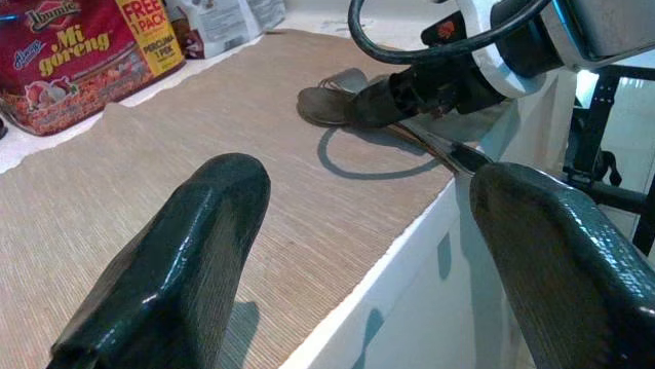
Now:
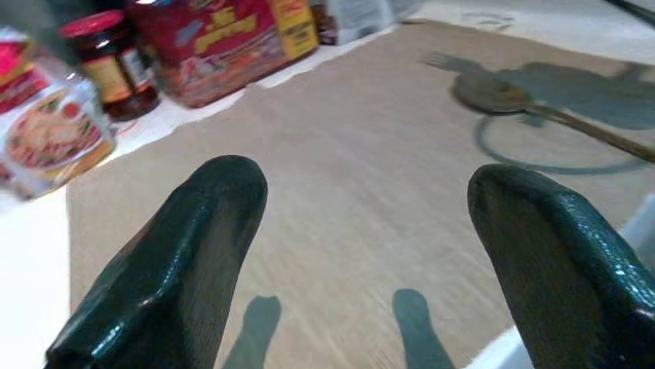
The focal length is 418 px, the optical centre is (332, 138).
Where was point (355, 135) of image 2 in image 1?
[214, 146]
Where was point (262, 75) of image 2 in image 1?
[124, 94]
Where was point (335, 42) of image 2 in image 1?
[202, 56]
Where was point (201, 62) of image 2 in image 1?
[49, 85]
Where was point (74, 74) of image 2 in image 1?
out of view
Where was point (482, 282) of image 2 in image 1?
[317, 268]
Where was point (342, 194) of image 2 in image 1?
hidden
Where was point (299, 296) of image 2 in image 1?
hidden
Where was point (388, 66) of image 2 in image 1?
[251, 76]
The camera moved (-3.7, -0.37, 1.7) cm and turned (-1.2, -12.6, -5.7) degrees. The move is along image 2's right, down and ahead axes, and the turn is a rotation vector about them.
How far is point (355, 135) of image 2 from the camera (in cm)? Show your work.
Match in image 1: (214, 146)
Lens distortion: small
Without the rotation = (214, 146) rotated by (1.2, 12.6, 5.7) degrees = (309, 130)
Disparity in x = 309 - 355 = -46 px
Pixels from centre = 309 - 332 = -23 px
Depth = (focal length * move right - pixels from centre * move ahead) / disparity = (418 * (-3.7) - (-23) * 1.7) / (-46) = (-1546.6 - (-39.1)) / (-46) = -1507.5 / (-46) = 32.8 cm
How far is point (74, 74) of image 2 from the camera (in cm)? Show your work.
Match in image 1: out of view, so can't triangulate
Depth ≈ 37.5 cm
